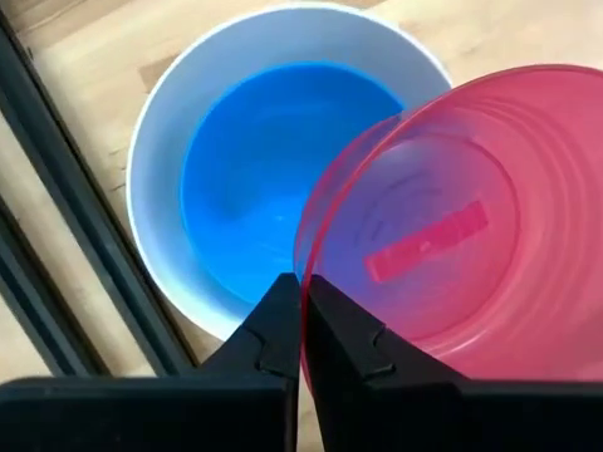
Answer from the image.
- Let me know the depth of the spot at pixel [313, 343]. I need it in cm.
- 8.7 cm
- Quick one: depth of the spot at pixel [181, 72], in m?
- 0.167 m
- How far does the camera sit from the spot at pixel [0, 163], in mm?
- 217 mm
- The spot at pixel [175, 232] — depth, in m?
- 0.195 m
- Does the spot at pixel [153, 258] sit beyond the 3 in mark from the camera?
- Yes
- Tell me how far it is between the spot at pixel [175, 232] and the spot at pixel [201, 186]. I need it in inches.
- 1.1 in
